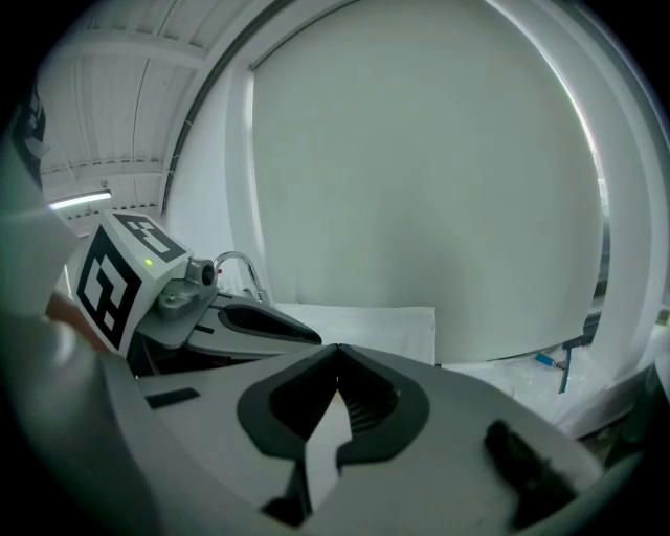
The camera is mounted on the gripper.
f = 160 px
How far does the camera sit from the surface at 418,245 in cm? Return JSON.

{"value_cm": 48.0}

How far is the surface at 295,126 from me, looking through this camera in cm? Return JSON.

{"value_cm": 57.9}

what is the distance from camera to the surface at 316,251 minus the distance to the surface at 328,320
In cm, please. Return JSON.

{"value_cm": 23.9}

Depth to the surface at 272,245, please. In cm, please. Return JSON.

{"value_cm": 77.8}

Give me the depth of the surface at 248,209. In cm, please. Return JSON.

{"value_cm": 74.6}

